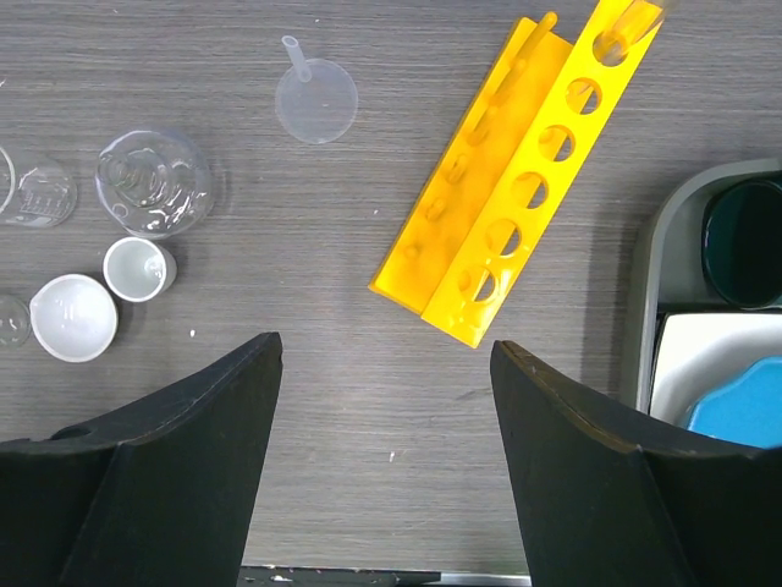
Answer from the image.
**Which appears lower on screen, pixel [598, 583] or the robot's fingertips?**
Pixel [598, 583].

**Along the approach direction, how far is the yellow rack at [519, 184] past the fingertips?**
0.150 m.

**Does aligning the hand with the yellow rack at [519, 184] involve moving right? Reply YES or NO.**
YES.

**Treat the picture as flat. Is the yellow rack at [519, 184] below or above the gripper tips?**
Above.

